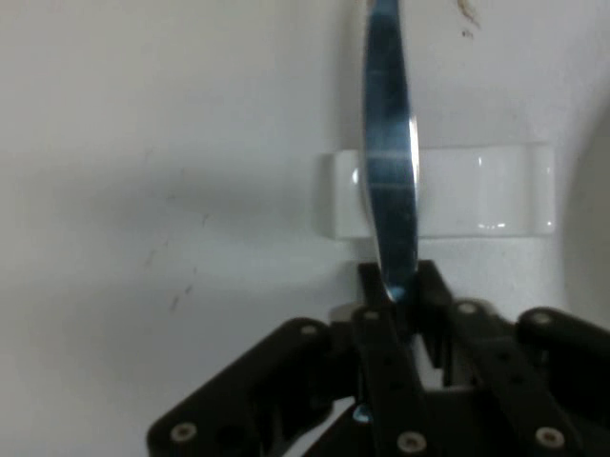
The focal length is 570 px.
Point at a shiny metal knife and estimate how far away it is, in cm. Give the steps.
Pixel: (391, 128)
Opposite edges: (364, 151), (417, 151)
Size in pixels = 417 - 364 = 53 px
True size ≈ 1.6 cm
Depth = focal length × true size / size in pixels = 570 × 1.6 / 53 = 17.2 cm
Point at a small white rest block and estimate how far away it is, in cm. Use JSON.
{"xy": [490, 190], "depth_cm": 19.3}
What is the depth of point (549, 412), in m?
0.098
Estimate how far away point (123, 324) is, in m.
0.222
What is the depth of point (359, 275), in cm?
18.6
